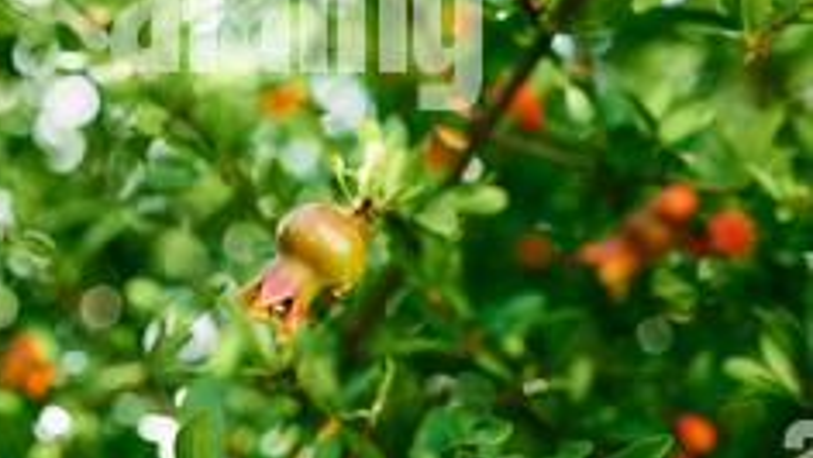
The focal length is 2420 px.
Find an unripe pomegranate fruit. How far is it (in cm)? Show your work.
Position in the image: (308, 263)
Edges: (263, 315), (356, 211)
Span in the image = √((356 - 263)² + (315 - 211)²) = 140 px
Real span ≈ 4.3 cm
Distance = focal length × real span / span in the image = 2420 × 4.3 / 140 = 74.3 cm
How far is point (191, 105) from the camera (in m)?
0.868
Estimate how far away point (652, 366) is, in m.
0.918
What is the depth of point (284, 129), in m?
0.929
